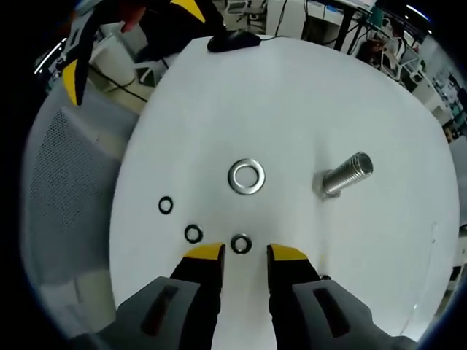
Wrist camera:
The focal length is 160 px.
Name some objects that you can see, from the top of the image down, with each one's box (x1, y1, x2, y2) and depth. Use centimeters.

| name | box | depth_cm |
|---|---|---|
| silver metal bolt | [322, 152, 374, 197] | 7.8 |
| silver metal washer | [228, 158, 266, 195] | 15.0 |

